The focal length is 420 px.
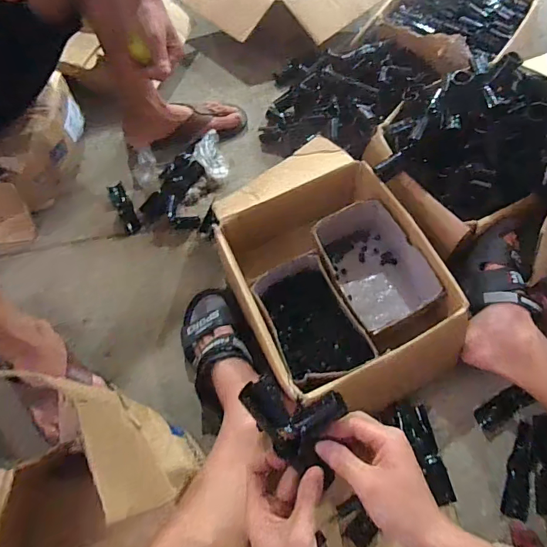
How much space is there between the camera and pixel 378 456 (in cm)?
43.6

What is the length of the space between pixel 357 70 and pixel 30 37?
65.3 cm

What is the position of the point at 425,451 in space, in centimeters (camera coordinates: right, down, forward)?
(23.3, 26.1, 65.8)

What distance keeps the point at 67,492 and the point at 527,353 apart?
681mm

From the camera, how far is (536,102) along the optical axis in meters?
0.599

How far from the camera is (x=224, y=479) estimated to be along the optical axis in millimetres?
565

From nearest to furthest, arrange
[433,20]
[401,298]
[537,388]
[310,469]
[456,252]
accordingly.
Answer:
[310,469] < [537,388] < [456,252] < [401,298] < [433,20]

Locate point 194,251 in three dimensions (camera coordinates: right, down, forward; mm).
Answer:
(-150, -51, 850)

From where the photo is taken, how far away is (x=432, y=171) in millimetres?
693

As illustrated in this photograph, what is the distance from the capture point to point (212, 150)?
3.007 ft

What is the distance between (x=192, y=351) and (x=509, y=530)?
0.528 m

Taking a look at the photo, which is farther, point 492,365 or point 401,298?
point 401,298

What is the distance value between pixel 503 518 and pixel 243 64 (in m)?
1.102

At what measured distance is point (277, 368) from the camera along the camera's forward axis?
0.614 m

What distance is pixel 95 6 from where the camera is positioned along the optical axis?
0.688 meters

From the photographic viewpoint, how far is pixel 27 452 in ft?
2.443

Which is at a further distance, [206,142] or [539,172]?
[206,142]

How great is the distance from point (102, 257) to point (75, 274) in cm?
5.5

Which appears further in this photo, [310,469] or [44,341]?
[44,341]

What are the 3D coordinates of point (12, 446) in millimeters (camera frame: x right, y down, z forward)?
(-403, 260, 754)

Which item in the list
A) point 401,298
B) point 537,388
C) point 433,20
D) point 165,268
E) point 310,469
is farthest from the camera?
point 433,20

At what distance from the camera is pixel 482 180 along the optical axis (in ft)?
2.186

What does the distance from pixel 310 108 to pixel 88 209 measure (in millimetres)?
514
